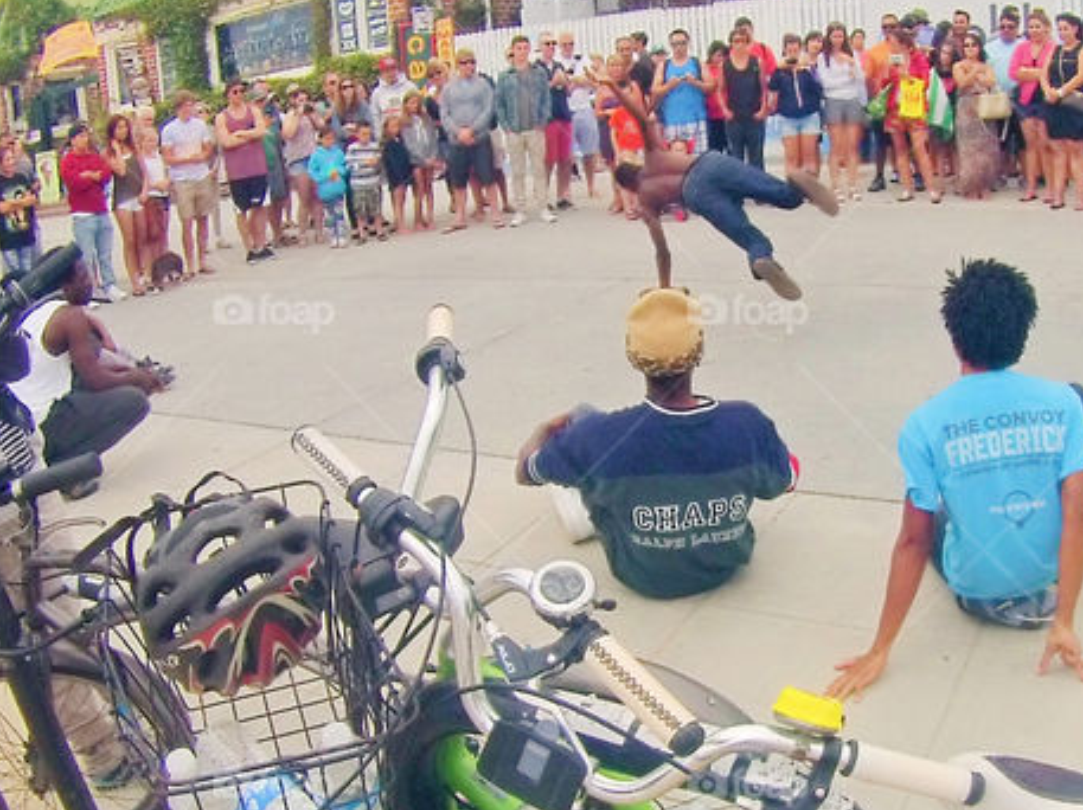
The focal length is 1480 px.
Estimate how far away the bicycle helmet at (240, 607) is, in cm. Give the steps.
Edges: (232, 497), (232, 696)
True size ≈ 31.4 cm
Apparent size = 696 - 497 = 199 px
Distance from the camera = focal length · true size / apparent size = 1480 · 31.4 / 199 = 233.5 cm
